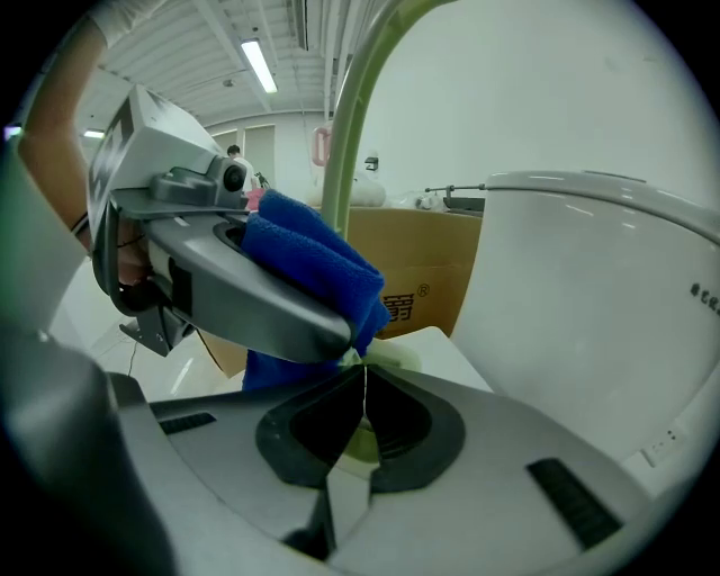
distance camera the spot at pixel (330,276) From the viewpoint of this photo, the spot at pixel (330,276) is 7.4 centimeters away.
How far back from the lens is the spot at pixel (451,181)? The distance between the lens and the spot at pixel (451,181) is 55.9 centimeters.
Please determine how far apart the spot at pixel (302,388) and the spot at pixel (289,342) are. The real-world distance between the spot at pixel (302,388) and the spot at pixel (289,342) is approximately 2.7 centimeters.
